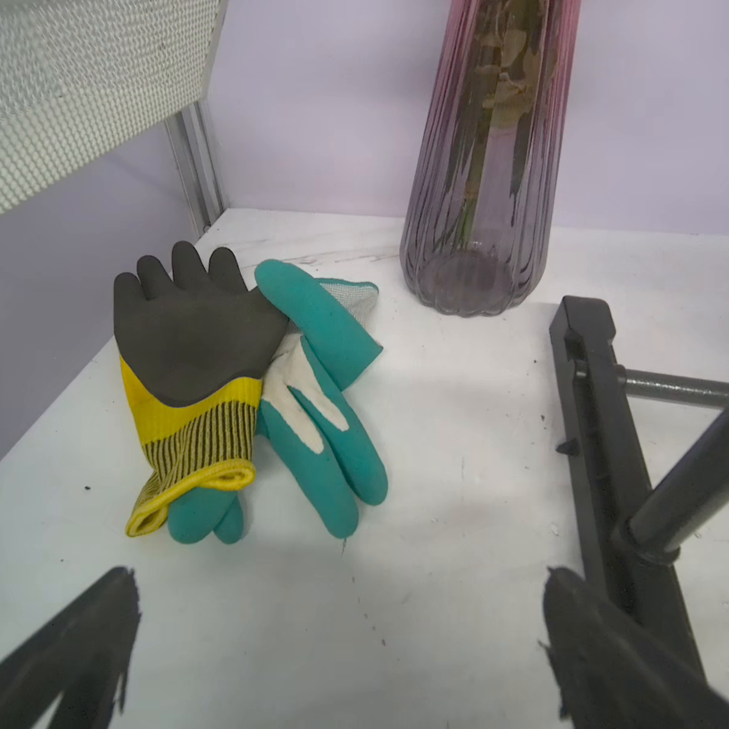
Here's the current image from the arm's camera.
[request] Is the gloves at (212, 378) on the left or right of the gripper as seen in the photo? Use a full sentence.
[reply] Relative to the gripper, the gloves at (212, 378) is on the left.
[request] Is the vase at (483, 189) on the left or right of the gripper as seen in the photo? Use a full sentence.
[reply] Relative to the gripper, the vase at (483, 189) is on the right.
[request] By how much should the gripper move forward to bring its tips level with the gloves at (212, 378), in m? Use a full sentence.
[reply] Counting only the direction the gripper points, the gloves at (212, 378) is ahead of the jaw tips by 0.132 m.
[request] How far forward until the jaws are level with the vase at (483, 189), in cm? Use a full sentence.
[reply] Depth-wise, along the approach, the vase at (483, 189) lies in front of the fingers by 19.6 cm.
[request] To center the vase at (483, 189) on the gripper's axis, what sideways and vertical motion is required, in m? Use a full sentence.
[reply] Aligning the claw with the vase at (483, 189) in the gripper's own frame takes 0.083 m to the right and 0.063 m up.
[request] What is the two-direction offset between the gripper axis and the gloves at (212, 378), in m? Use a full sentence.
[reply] The alignment correction needed for the gloves at (212, 378) in the gripper's own frame is 0.071 m to the left and 0.021 m down.
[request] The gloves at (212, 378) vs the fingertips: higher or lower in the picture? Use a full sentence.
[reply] The gloves at (212, 378) is higher in the picture.
